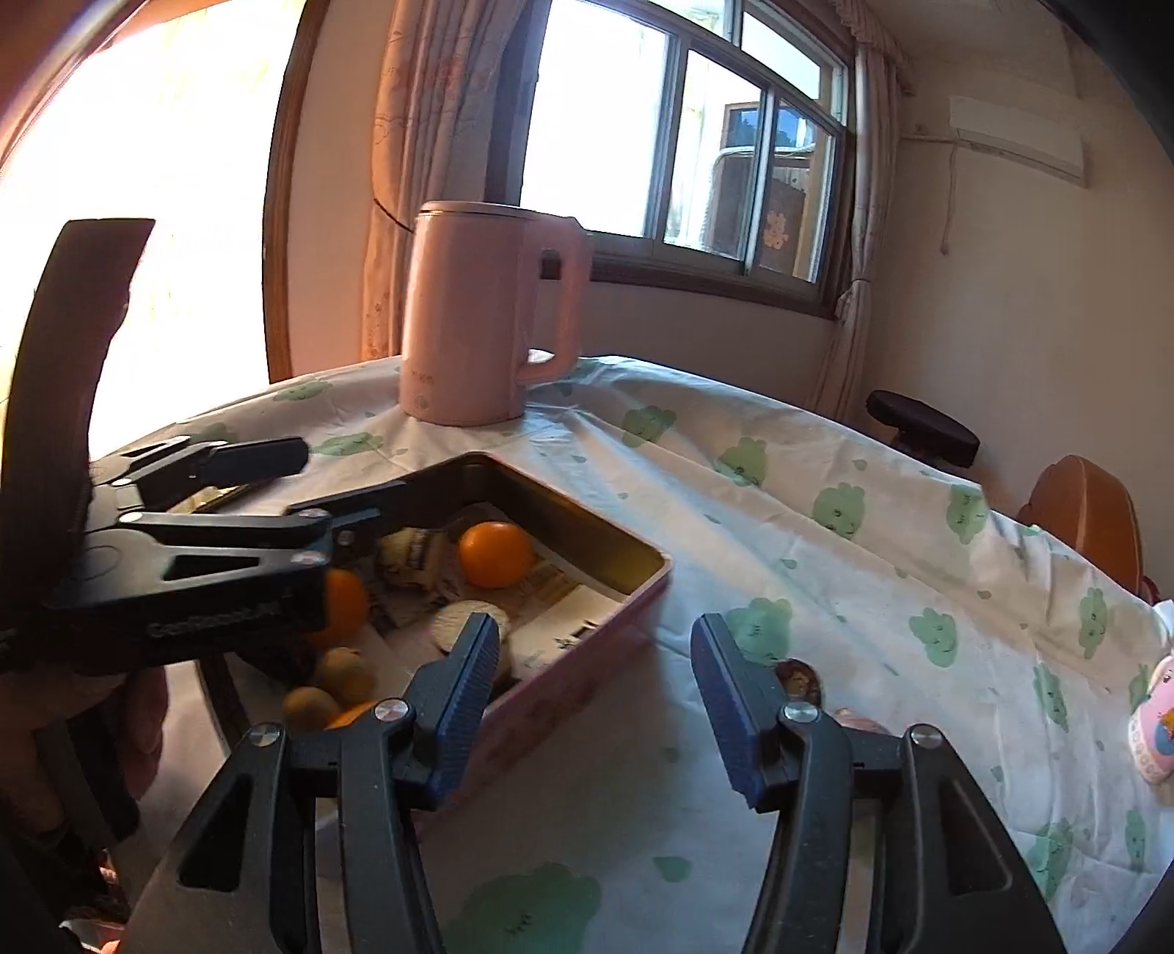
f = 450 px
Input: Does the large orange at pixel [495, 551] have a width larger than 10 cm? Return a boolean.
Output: false
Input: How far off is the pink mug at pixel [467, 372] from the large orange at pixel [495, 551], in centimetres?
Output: 23.8
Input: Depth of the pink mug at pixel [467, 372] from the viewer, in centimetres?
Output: 39.8
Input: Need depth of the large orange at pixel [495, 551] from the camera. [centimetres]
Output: 22.4
